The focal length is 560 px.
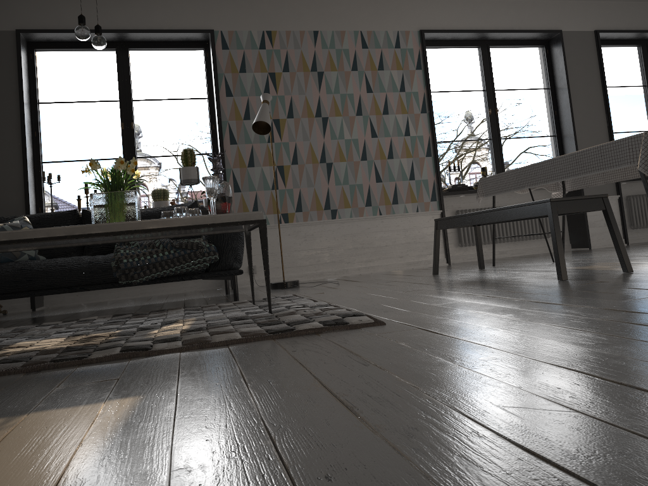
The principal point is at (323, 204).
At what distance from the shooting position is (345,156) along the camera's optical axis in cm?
591

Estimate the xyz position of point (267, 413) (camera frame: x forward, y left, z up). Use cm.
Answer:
(105, 11, -39)

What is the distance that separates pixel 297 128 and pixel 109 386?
4.57 m

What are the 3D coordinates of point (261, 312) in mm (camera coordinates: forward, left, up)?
(2722, 306, -526)

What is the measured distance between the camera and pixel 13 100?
5.20m

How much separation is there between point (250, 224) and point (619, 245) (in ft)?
6.81

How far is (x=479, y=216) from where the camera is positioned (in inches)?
154

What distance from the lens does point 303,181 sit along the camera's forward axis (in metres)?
5.78

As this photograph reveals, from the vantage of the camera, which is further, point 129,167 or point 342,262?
point 342,262

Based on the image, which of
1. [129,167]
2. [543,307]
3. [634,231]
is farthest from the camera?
[634,231]

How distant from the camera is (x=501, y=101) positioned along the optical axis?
137ft

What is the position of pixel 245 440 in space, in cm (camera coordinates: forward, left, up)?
(91, 13, -38)

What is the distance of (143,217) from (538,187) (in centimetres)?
342

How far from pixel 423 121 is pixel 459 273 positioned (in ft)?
7.21

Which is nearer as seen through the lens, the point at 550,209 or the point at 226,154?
the point at 550,209

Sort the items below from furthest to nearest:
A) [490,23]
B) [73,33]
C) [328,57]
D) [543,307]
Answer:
[490,23]
[328,57]
[73,33]
[543,307]

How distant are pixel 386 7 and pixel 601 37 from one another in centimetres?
287

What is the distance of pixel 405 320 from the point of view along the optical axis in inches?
82.4

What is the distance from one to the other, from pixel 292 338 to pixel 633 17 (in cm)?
702

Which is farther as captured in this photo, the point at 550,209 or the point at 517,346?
the point at 550,209

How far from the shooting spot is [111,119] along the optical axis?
35.1 metres

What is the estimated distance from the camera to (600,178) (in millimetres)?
4660

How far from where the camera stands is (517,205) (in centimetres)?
345
